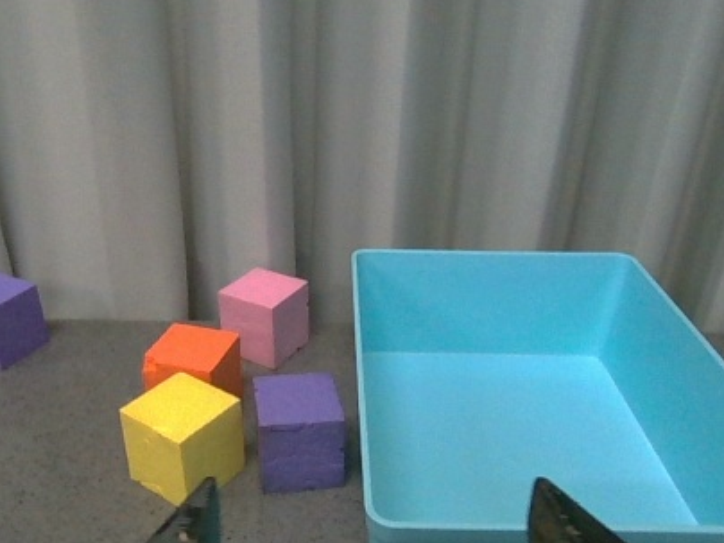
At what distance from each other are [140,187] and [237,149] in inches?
3.79

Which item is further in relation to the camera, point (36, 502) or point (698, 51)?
point (698, 51)

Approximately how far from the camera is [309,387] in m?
0.50

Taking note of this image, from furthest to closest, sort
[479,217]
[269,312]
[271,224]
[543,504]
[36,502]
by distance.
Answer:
[479,217] > [271,224] > [269,312] > [36,502] > [543,504]

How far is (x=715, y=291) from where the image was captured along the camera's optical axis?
0.76m

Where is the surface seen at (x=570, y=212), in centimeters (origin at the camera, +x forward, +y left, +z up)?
(74.6, -20.9, 5.8)

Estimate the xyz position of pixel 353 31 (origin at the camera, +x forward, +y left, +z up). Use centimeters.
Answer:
(65.0, 0.9, 21.0)

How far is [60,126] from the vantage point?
629mm

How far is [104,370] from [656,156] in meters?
0.54

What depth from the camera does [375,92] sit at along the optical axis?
2.173 ft

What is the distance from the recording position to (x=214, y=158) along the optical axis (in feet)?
2.21

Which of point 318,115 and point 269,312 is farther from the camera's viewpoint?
point 318,115

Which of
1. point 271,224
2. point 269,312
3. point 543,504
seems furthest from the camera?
point 271,224

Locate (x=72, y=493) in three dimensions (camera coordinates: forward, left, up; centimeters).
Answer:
(47.7, 20.4, -15.7)

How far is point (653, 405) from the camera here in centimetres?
56.0

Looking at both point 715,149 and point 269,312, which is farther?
point 715,149

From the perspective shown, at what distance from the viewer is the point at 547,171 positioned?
68.2 centimetres

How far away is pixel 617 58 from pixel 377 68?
222mm

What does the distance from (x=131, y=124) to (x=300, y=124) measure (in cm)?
15.3

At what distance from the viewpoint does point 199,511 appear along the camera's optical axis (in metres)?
0.09

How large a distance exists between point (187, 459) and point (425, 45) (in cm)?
40.9

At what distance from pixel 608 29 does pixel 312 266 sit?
0.35 meters

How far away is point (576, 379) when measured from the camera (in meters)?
0.64
